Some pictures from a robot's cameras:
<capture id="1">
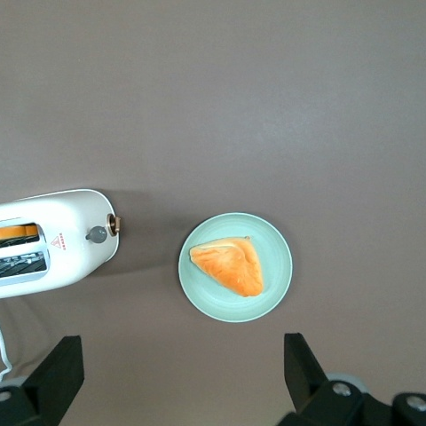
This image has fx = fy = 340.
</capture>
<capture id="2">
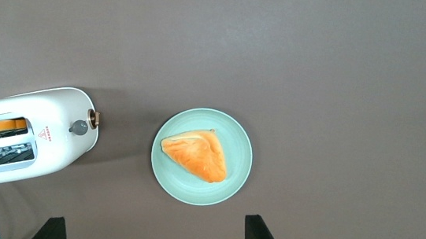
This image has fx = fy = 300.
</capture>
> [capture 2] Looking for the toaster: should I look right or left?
left
